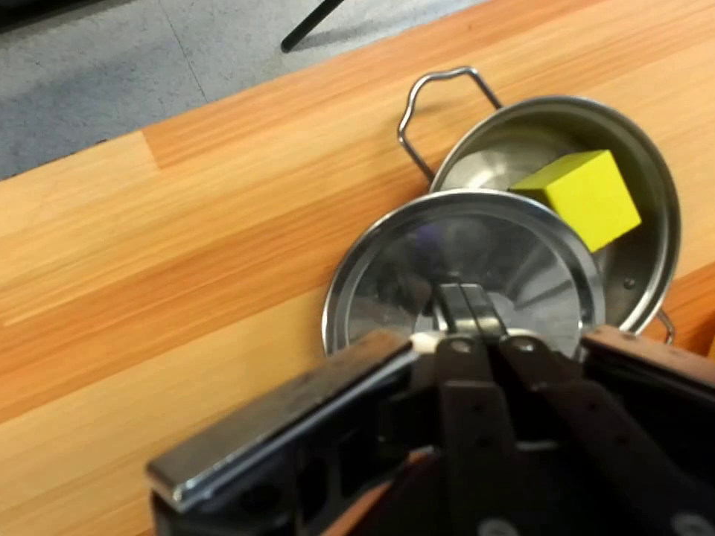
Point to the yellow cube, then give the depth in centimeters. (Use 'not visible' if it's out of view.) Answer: (596,198), 18.7 cm
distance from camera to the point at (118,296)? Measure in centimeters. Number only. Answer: 20.0
